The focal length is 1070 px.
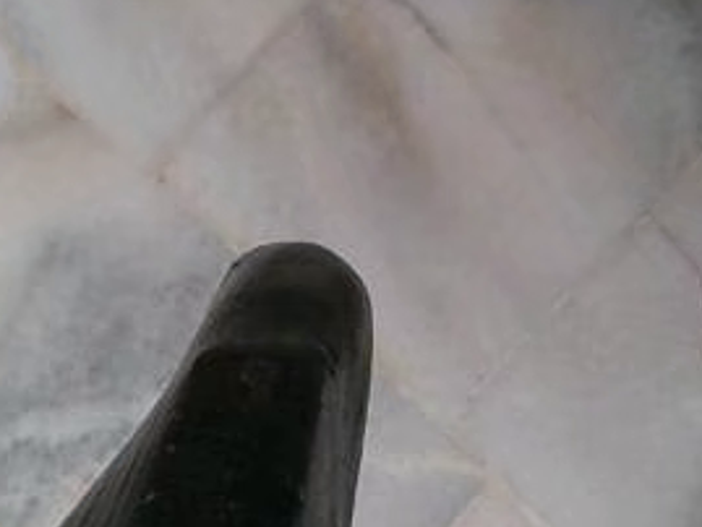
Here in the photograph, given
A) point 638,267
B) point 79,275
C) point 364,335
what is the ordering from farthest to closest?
1. point 79,275
2. point 638,267
3. point 364,335

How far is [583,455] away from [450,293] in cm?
13.1

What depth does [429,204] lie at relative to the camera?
0.690 m

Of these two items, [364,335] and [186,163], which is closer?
[364,335]

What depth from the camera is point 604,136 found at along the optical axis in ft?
2.194

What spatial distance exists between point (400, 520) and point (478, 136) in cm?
24.9

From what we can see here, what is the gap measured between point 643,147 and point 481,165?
104 millimetres

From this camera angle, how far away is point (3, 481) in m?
0.733

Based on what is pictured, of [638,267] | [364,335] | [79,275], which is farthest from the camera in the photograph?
[79,275]

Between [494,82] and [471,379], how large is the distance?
19.5 centimetres

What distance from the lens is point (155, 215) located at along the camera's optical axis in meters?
0.734

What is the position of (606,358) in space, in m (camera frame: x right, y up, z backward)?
(0.158, -0.059, -0.647)

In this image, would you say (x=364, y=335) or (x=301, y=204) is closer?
(x=364, y=335)

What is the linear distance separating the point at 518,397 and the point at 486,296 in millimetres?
67

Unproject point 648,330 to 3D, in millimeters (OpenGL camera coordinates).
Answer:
(183, -41, -643)

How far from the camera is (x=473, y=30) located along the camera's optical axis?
70.1cm

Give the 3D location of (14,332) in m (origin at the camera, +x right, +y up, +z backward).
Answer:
(-0.225, -0.046, -0.747)

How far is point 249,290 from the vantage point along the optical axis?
0.092m

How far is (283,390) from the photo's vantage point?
7.3 centimetres

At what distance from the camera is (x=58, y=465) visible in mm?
725

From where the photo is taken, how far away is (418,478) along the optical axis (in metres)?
0.665

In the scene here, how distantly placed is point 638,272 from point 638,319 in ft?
0.097
